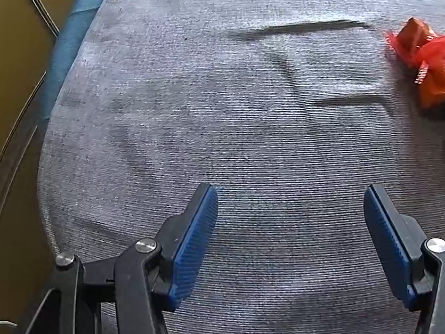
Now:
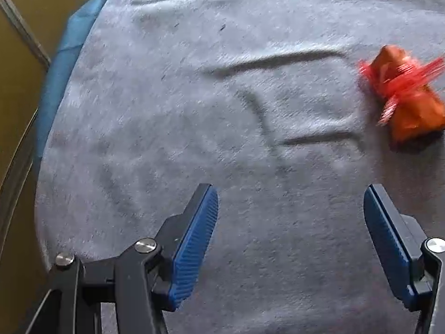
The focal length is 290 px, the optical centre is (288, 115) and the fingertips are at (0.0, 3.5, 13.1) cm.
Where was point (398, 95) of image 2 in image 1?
[428, 61]
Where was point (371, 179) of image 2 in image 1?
[401, 143]
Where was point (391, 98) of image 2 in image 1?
[422, 63]
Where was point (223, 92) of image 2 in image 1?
[250, 54]
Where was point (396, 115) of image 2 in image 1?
[427, 80]
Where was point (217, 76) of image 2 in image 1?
[243, 39]
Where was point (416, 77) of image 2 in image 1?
[444, 45]
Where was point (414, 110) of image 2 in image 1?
[442, 77]
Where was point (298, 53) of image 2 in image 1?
[325, 22]
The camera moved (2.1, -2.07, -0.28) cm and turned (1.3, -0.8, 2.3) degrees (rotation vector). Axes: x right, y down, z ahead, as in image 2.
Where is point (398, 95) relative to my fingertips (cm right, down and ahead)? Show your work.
Same point in image 1: (428, 61)
Lens distortion: too large to triangulate
Depth by eye ≈ 17.3 cm
Right of the camera ≈ 7.0 cm
Down from the camera ≈ -1.2 cm
From the fingertips = (right, down, depth) − fingertips = (7.0, -1.2, 17.3) − (0.0, 3.5, 13.1) = (7.0, -4.7, 4.2) cm
Between the fingers? no
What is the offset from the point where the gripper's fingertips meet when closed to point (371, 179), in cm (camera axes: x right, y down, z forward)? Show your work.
Same point in image 1: (401, 143)
Lens distortion: too large to triangulate
Depth by eye ≈ 16.5 cm
Right of the camera ≈ 5.0 cm
Down from the camera ≈ 3.9 cm
From the fingertips = (right, down, depth) − fingertips = (5.0, 3.9, 16.5) − (0.0, 3.5, 13.1) = (5.0, 0.4, 3.4) cm
Between the fingers? no
